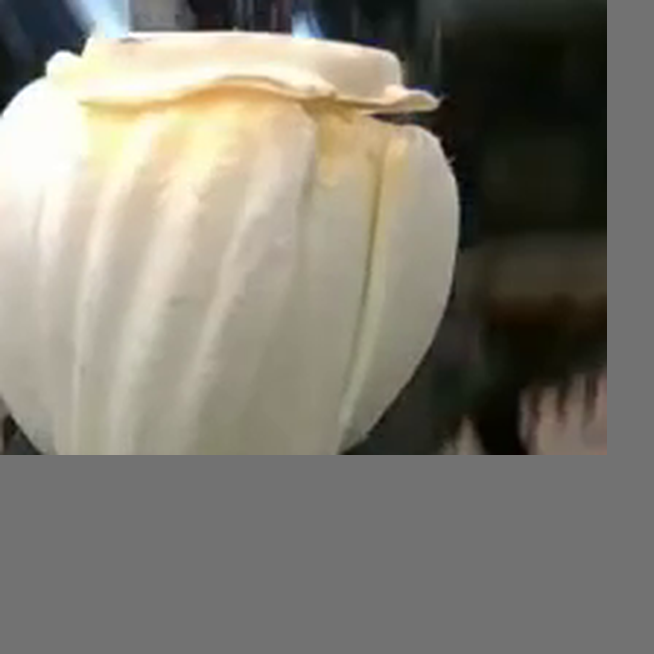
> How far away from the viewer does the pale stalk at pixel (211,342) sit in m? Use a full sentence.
Measured from the camera, the pale stalk at pixel (211,342) is 0.084 m away.
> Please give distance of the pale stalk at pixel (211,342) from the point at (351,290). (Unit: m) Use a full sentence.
The distance from the pale stalk at pixel (211,342) to the point at (351,290) is 0.014 m.
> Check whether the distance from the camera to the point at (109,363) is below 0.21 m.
yes
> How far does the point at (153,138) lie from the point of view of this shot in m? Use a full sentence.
The z-distance from the camera to the point at (153,138) is 0.087 m.
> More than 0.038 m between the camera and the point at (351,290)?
yes
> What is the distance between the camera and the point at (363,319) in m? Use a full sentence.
Measured from the camera, the point at (363,319) is 0.093 m away.
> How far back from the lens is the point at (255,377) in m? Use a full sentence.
Measured from the camera, the point at (255,377) is 0.086 m away.
